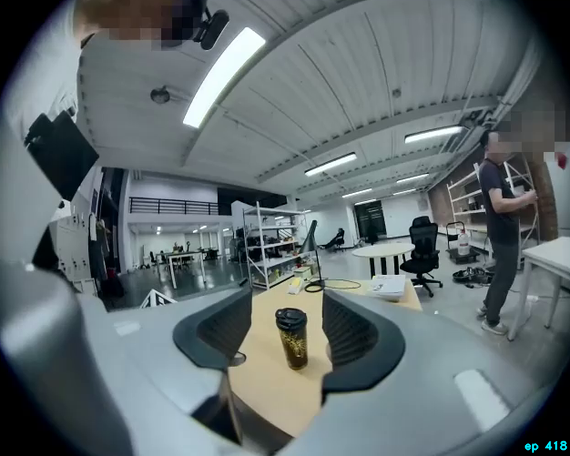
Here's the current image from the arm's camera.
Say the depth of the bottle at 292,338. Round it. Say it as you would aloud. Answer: One foot.
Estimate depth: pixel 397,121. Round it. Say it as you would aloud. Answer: Five feet.
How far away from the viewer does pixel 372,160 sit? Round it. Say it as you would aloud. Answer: Ten feet.
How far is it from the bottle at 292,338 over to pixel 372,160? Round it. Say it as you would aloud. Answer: Thirteen feet.
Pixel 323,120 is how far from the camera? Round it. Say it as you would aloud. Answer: Six feet.
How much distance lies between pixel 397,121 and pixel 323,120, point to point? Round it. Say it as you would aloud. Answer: Four feet.
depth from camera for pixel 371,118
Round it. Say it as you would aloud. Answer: Five feet.
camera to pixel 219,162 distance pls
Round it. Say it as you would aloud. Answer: Eight feet.
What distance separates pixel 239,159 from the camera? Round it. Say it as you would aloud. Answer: Eight feet.
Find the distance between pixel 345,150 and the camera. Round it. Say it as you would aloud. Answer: Eight feet.
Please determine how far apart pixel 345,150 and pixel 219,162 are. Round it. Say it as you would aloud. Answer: Nine feet.
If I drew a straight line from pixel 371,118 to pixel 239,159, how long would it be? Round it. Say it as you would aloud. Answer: Eight feet.
